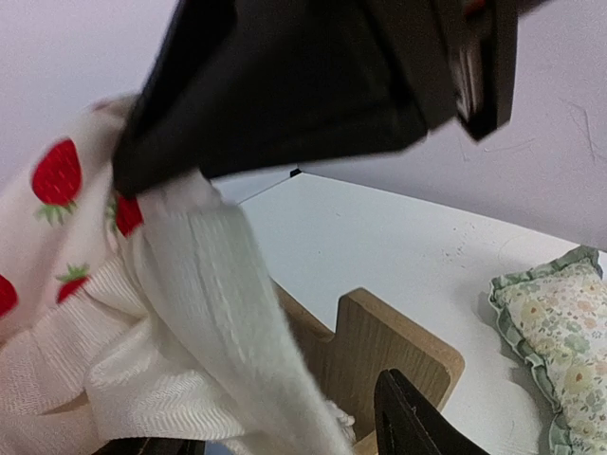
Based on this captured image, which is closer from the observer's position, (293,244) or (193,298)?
(193,298)

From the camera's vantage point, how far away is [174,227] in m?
0.070

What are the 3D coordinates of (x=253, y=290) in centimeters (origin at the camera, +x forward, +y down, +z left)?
(6.6, 1.4, 0.9)

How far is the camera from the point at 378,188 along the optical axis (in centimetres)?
69.2

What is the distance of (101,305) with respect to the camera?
0.258ft

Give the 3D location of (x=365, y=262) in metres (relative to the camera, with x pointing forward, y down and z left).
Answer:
(0.440, 0.055, -0.099)

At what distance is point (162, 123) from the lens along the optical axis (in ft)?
0.211

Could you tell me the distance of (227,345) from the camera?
0.213 ft

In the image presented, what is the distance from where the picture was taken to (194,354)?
7.0cm

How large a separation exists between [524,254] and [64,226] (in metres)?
0.532

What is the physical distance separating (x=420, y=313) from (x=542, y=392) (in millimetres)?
167

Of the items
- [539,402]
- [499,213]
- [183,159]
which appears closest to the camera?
[183,159]

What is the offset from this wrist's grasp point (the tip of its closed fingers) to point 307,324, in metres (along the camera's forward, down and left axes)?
(0.121, 0.017, -0.009)

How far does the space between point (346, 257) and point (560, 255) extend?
1.149ft

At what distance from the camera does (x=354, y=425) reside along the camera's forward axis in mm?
185

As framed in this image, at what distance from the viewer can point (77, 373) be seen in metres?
0.070

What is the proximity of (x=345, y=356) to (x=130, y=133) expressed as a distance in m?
0.163

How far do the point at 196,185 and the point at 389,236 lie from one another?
45.6cm

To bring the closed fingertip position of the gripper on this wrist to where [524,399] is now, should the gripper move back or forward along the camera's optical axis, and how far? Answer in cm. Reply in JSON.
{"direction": "forward", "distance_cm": 12.2}

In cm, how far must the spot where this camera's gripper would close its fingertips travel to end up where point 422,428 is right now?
4.5

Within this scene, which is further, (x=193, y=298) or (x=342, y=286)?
(x=342, y=286)

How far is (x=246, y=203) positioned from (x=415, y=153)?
35.6 cm

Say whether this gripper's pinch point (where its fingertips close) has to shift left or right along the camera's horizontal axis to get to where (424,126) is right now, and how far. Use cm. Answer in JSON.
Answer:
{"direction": "right", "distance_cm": 2.8}

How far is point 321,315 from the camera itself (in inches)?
14.04

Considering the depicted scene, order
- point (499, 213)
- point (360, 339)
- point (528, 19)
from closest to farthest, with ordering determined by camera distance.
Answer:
point (360, 339) < point (528, 19) < point (499, 213)

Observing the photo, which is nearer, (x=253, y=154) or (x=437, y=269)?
(x=253, y=154)

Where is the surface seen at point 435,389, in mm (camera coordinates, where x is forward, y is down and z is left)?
(122, 75, -63)
